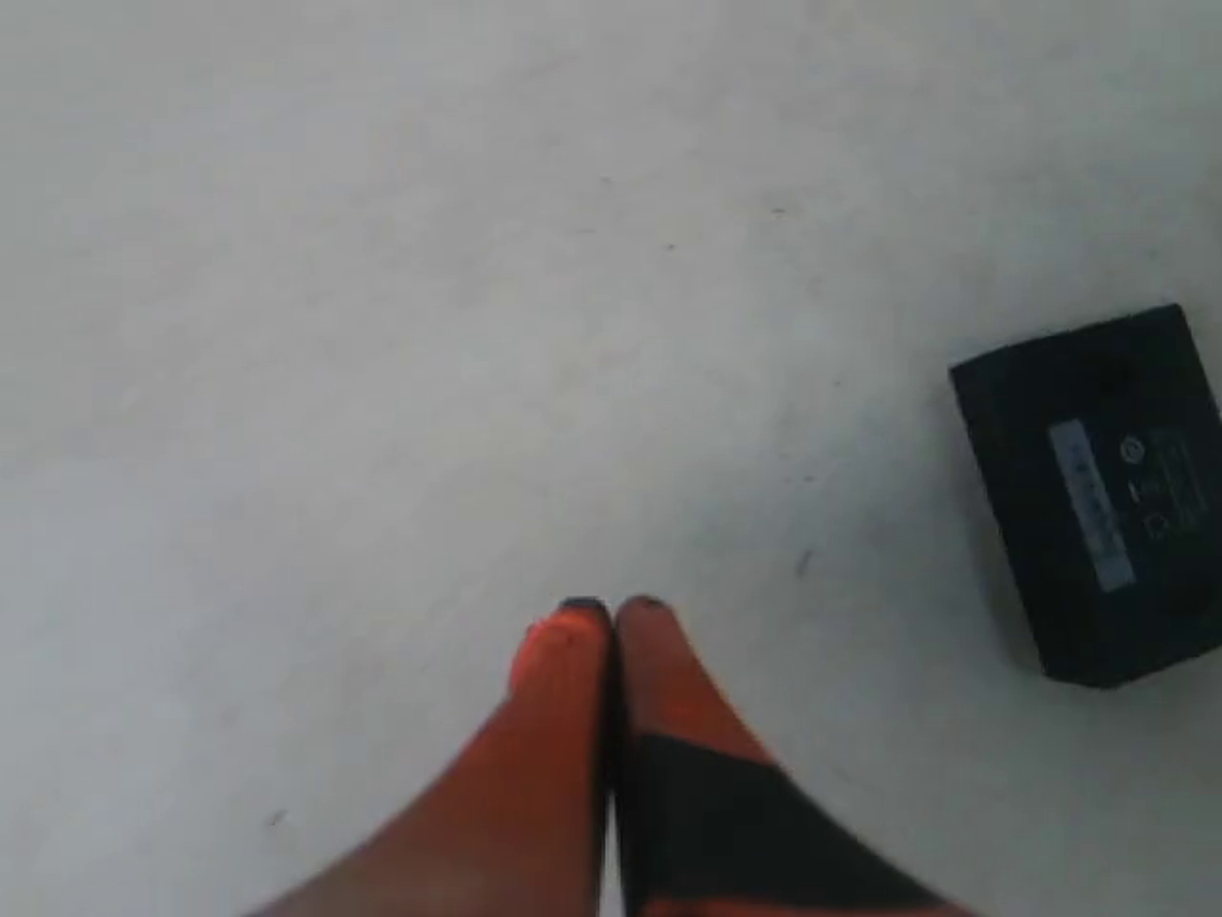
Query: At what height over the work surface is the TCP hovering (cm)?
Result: 10.5 cm
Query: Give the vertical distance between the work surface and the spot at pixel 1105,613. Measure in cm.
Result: 2.6 cm
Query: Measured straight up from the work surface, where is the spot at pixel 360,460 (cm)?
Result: 0.0 cm
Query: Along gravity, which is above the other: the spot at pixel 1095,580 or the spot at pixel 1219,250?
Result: the spot at pixel 1095,580
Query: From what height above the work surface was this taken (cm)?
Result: 22.7 cm
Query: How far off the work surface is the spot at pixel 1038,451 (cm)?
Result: 2.6 cm
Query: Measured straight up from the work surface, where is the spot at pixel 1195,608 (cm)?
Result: 2.7 cm
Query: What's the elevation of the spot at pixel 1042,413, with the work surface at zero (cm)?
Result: 2.7 cm
